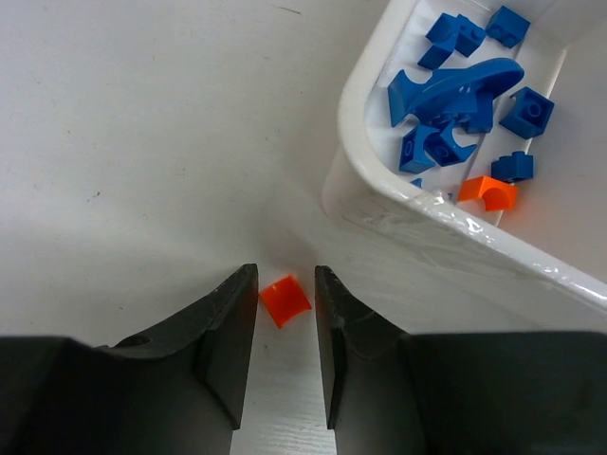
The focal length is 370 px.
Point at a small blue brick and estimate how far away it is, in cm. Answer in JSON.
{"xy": [515, 168], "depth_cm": 15.1}
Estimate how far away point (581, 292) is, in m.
0.07
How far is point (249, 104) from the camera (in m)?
0.16
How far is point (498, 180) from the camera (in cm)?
14.9
